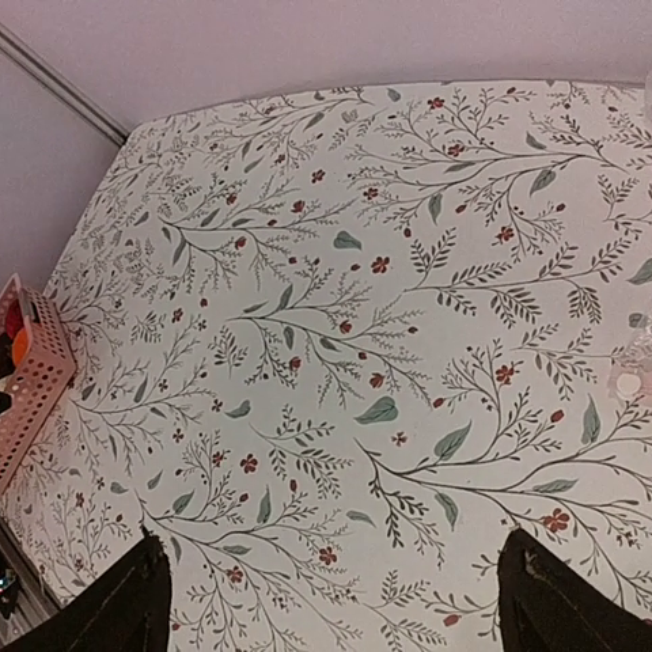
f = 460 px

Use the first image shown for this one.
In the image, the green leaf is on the right.
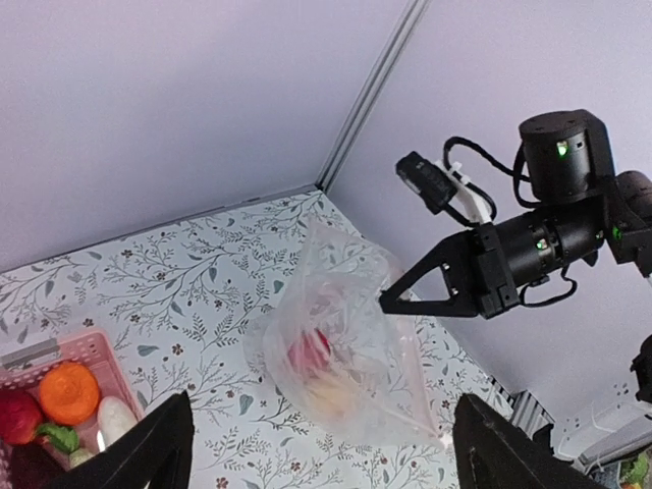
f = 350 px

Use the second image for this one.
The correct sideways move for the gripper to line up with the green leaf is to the left.
